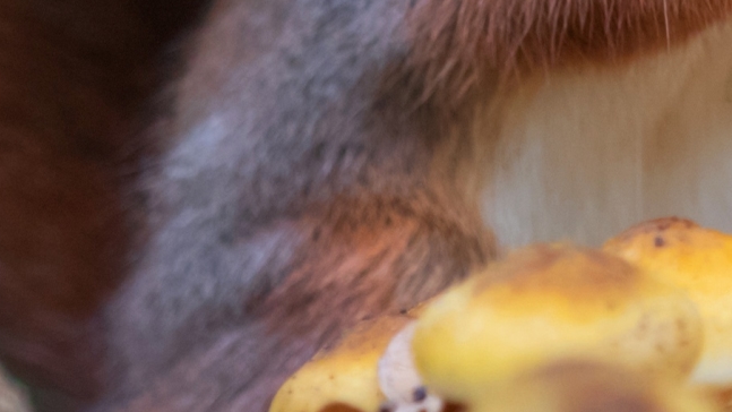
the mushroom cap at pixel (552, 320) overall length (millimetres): 32
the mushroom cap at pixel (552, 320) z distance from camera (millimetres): 404
